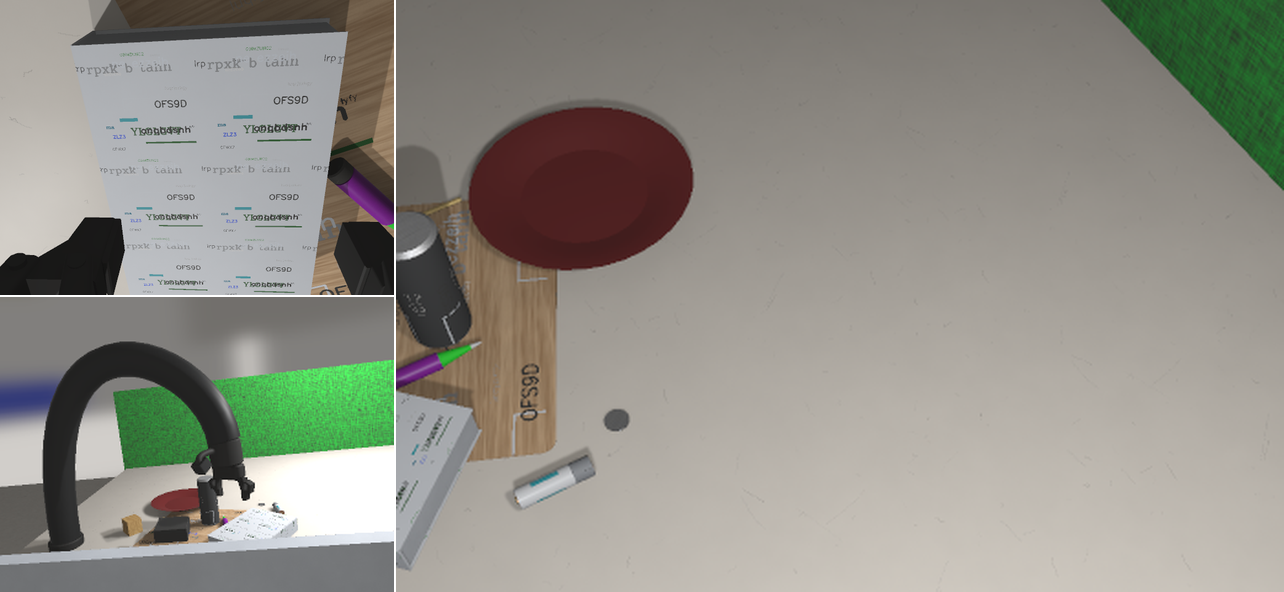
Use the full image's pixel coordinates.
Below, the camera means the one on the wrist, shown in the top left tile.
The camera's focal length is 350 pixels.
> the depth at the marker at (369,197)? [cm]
Approx. 23 cm
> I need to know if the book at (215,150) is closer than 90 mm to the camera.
No
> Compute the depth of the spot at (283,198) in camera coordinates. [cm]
Approx. 21 cm
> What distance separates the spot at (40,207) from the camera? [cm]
Approx. 28 cm
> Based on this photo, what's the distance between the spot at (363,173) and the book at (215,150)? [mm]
Approx. 110 mm
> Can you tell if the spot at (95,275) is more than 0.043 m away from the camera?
Yes
